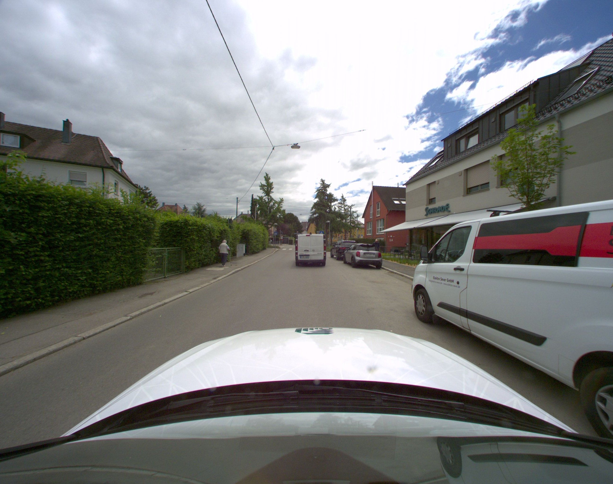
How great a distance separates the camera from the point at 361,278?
940 centimetres

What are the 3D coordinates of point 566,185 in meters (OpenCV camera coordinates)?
(10.75, -2.31, 9.66)

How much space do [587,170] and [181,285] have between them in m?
15.9

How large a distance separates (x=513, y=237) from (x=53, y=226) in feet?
26.5

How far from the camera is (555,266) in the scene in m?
2.19

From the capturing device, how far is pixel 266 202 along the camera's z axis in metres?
42.1

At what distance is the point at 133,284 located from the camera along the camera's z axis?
24.4ft

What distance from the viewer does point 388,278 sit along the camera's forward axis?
31.9 ft

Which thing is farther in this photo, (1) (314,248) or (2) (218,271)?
(1) (314,248)

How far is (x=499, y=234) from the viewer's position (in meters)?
2.90

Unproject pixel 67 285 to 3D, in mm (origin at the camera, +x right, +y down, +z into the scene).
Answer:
(-5502, 993, 5178)

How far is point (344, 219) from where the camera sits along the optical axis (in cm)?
4441

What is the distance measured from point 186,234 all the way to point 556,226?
37.9ft

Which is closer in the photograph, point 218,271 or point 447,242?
point 447,242

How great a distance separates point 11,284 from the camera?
4.24 m

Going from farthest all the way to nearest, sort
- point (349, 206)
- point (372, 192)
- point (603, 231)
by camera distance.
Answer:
1. point (349, 206)
2. point (372, 192)
3. point (603, 231)

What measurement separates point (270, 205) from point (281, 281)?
3616 centimetres

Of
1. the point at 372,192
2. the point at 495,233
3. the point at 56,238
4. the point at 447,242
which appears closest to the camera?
the point at 495,233

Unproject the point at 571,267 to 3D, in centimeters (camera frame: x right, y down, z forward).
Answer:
(234, 24, 206)

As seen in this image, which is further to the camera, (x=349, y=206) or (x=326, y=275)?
(x=349, y=206)

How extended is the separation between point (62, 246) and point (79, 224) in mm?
569

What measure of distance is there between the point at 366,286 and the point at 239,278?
16.9ft

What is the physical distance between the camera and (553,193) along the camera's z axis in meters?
10.1
